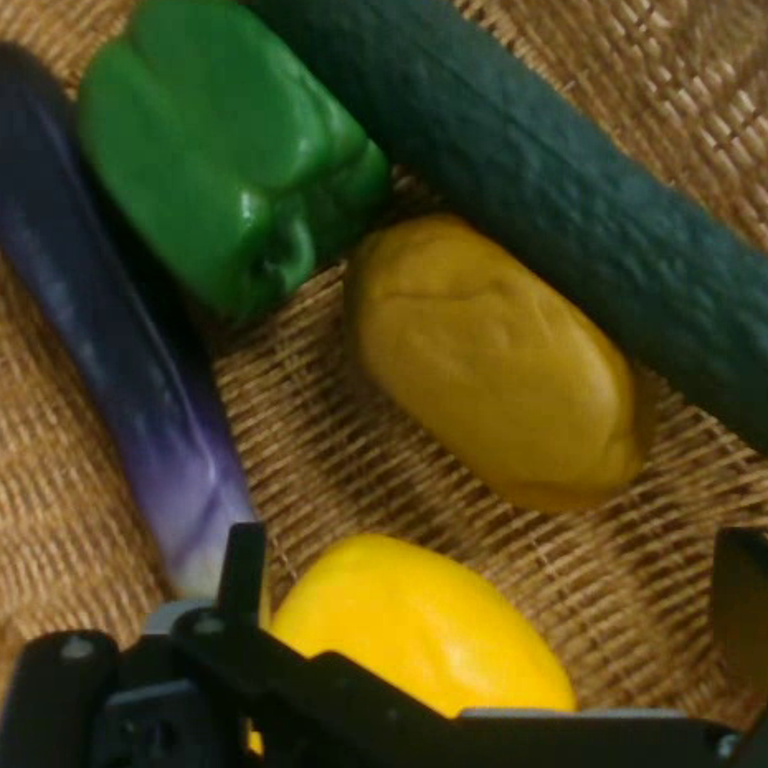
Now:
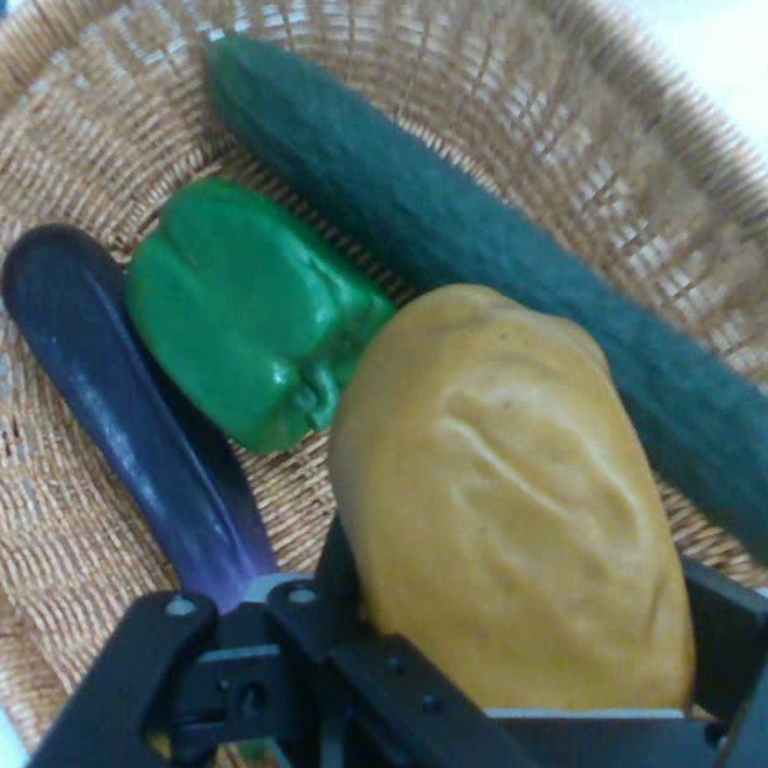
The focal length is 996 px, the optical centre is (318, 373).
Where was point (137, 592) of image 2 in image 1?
[73, 474]
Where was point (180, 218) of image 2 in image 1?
[149, 20]
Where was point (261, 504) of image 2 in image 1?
[222, 381]
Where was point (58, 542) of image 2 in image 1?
out of view
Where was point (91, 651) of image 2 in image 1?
[11, 536]
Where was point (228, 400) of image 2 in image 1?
[188, 237]
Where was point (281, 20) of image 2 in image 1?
out of view
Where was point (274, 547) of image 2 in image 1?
[235, 430]
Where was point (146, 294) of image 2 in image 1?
[97, 115]
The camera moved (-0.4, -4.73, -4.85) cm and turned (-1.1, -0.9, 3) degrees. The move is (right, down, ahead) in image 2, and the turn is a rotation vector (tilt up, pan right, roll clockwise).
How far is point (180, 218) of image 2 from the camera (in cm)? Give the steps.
In image 1: (149, 20)
Lens distortion: small
Corrected for the turn = (149, 20) rotated by (1.1, 0.9, -3) degrees = (145, 8)
Disparity in y = 8 - 218 = -210 px
Pixels from centre = 8 - 373 = -365 px
Depth = (focal length * move down - pixels from centre * move ahead) / disparity = (996 * (-4.73) - (-365) * (-4.85)) / (-210) = (-4711.08 - 1770.25) / (-210) = -6481.33 / (-210) = 30.9 cm
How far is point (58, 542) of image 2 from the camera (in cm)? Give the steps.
In image 1: out of view, so can't triangulate
Depth ~ 34.5 cm
